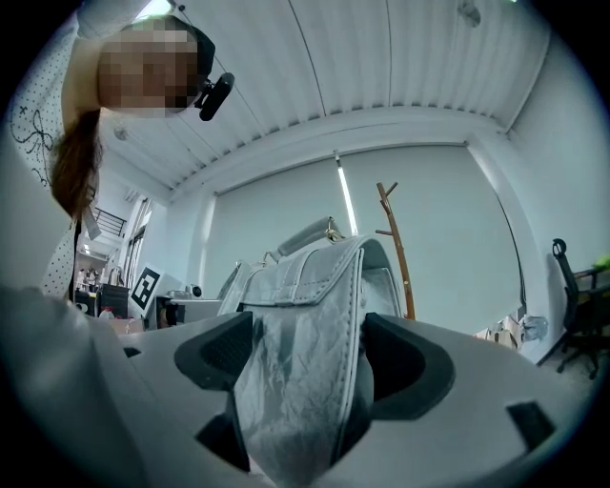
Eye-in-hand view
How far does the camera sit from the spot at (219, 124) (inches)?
46.3 in
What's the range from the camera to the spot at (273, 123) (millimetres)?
1307 mm
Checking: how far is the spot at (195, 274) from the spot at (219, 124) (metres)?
1.703 m
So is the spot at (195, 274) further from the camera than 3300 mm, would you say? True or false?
False
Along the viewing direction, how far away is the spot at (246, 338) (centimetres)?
7.4 cm
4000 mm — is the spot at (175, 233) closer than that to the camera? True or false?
True
